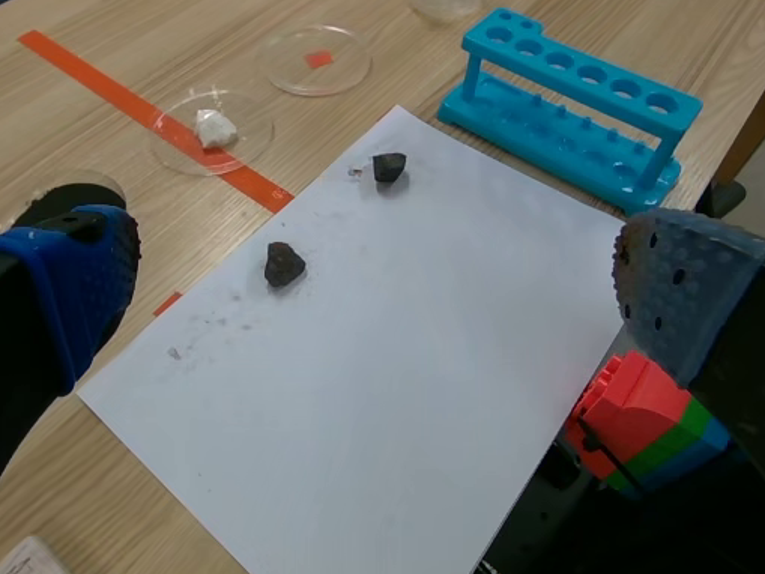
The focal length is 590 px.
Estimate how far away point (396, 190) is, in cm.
40.9
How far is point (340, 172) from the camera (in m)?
0.42
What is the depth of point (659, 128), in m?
0.35
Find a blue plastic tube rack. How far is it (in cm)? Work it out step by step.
Location: (630, 175)
Edge pixels: (541, 167), (594, 58)
Size in the image = sqrt((594 - 541)^2 + (167 - 58)^2) = 121 px
Actual size ≈ 7.8 cm
Depth = focal length * actual size / size in the image = 590 * 7.8 / 121 = 38.0 cm
